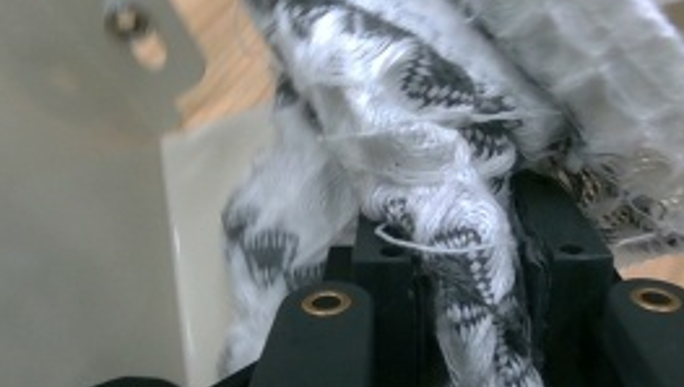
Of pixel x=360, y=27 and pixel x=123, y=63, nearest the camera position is pixel x=360, y=27.
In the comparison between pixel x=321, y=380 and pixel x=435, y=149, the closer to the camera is pixel x=321, y=380.
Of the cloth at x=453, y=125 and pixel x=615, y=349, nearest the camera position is pixel x=615, y=349.
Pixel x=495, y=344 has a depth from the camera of 0.078 m.
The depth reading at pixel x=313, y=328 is 0.069 m.
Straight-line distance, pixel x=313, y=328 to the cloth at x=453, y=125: 0.039 m.
